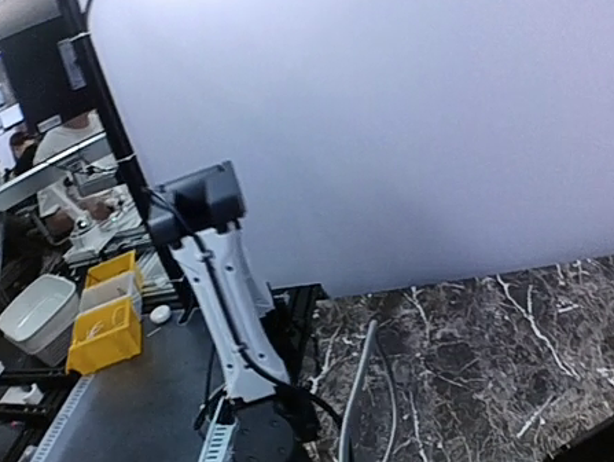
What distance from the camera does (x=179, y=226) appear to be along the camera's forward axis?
0.441 m

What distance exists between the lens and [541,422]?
1.700 feet

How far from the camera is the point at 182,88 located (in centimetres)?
79.7

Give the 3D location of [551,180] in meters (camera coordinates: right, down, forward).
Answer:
(0.440, -0.097, 0.772)

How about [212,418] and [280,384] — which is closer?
[280,384]

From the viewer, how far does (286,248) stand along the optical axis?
930 mm

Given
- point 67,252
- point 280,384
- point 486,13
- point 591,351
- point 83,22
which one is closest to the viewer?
point 280,384

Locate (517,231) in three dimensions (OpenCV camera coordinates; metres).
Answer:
(0.396, -0.003, 0.831)

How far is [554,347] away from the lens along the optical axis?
62.4cm

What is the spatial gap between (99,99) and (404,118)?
559 millimetres

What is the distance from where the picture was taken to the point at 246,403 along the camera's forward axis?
0.447m

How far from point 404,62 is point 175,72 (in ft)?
1.288

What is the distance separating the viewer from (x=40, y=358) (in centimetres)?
129.3

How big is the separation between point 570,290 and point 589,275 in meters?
0.059

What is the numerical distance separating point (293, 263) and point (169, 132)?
0.352 metres

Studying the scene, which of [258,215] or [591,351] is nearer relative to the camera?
[591,351]

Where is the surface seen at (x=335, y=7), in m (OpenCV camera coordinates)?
(0.041, -0.356, 0.694)

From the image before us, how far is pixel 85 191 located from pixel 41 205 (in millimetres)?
706

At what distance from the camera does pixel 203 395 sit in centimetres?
75.2

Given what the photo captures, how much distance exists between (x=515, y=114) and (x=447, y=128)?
0.122 m

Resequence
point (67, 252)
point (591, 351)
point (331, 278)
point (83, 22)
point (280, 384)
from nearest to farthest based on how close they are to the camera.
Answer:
point (280, 384), point (591, 351), point (83, 22), point (331, 278), point (67, 252)

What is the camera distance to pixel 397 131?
0.779 meters

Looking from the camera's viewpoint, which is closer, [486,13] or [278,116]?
[486,13]
